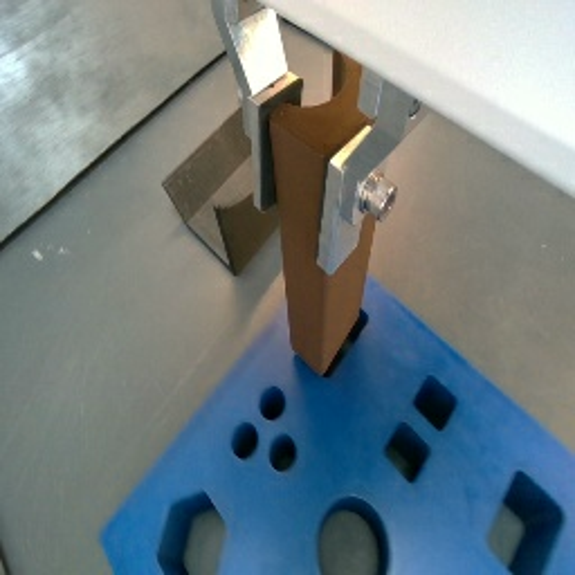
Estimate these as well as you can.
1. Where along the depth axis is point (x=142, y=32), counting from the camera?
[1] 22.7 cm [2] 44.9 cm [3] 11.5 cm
[2]
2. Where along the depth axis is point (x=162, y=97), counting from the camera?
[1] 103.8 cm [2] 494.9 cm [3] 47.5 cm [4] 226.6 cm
[3]
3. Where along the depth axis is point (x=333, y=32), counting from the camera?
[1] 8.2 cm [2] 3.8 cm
[1]
